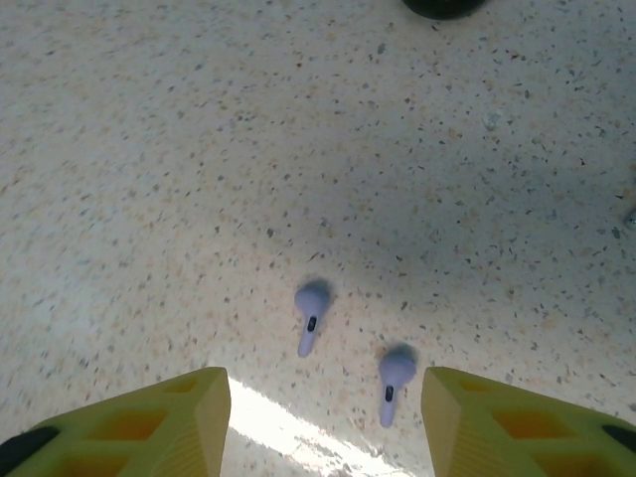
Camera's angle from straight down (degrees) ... 10
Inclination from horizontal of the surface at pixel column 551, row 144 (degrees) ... 0
